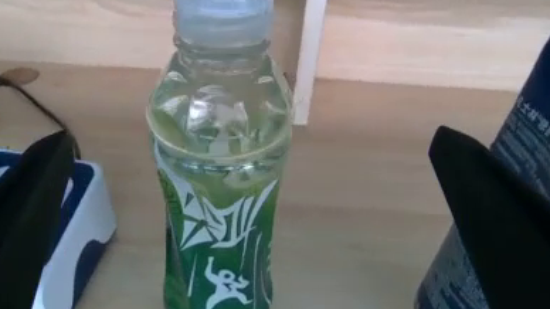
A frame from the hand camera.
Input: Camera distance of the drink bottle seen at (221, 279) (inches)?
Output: Approx. 9.9 inches.
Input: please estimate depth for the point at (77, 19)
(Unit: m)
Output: Approx. 0.546 metres.
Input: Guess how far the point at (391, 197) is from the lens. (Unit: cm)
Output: Approx. 43.1 centimetres.
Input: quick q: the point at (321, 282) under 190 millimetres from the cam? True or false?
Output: False.
